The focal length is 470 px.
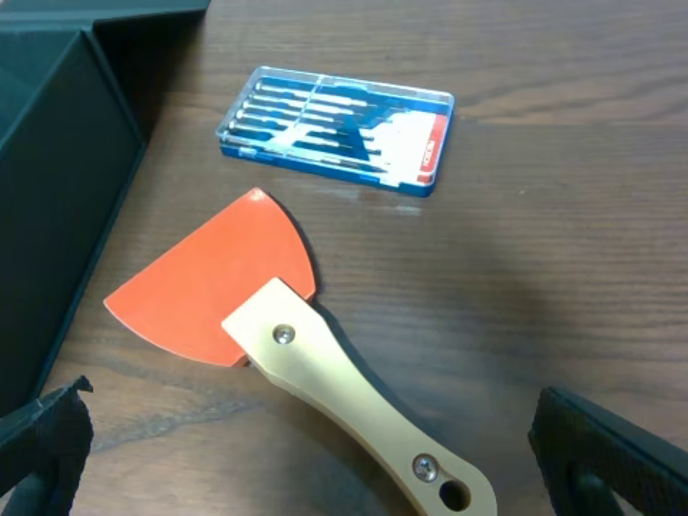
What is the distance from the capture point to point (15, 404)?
186 millimetres

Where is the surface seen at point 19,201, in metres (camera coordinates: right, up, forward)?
(-0.135, 0.024, 0.182)

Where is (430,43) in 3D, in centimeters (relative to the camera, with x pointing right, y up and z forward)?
(6.2, 15.5, 33.9)

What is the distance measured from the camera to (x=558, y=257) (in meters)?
0.24

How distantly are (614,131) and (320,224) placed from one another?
0.602 ft

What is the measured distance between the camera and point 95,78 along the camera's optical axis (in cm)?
23.0

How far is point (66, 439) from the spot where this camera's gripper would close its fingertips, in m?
0.05

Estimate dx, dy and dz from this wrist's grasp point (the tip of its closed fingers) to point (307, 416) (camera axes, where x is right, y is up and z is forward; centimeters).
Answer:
(-0.8, -3.2, 10.0)

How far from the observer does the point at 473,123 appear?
0.29 meters

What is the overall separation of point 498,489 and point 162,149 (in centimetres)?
25.5

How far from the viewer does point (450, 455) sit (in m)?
0.17

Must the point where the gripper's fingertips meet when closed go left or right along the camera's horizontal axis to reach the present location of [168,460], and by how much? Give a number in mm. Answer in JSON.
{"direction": "left", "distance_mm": 64}

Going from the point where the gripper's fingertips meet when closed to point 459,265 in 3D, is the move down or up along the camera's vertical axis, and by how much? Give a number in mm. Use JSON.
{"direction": "up", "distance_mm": 31}

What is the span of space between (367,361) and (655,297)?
13.6 centimetres

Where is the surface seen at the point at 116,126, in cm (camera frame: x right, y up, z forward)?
(-12.8, 7.4, 25.2)

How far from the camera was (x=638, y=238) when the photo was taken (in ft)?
0.79

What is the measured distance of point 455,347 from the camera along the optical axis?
0.21m

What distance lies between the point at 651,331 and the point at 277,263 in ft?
0.56

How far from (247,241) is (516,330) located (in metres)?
0.13

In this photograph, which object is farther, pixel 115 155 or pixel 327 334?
pixel 115 155

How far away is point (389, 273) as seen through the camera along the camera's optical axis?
0.764 ft

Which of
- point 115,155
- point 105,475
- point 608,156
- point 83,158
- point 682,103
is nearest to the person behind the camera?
point 105,475

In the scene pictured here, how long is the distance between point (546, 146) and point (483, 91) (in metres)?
0.06

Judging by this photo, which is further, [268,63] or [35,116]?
[268,63]

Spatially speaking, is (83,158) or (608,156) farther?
(608,156)

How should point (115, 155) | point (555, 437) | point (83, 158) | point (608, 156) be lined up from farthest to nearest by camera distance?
point (608, 156)
point (115, 155)
point (83, 158)
point (555, 437)

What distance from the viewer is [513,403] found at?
0.20 m
